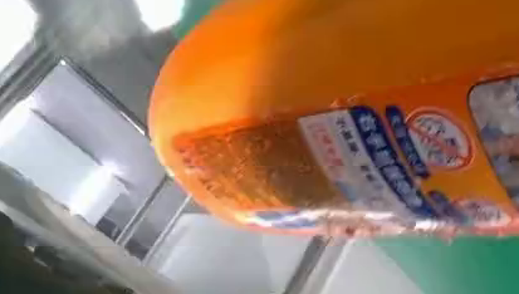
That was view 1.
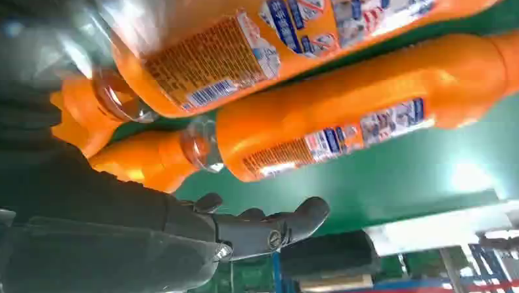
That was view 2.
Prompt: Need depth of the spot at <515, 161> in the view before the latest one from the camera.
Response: Around 4.1 inches.

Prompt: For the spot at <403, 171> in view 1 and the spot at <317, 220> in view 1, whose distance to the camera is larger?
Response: The spot at <317, 220> in view 1.

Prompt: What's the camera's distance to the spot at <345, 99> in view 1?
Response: Around 4.9 inches.

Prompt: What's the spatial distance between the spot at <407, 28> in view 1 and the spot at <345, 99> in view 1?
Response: Around 0.8 inches.

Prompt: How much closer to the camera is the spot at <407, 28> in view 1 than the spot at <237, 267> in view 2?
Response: 102.7 inches.

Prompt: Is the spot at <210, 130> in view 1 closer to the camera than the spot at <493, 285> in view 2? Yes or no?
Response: Yes.

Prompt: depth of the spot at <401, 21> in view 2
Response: Around 6.6 inches.

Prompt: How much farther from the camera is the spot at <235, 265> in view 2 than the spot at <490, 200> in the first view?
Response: 103.4 inches.

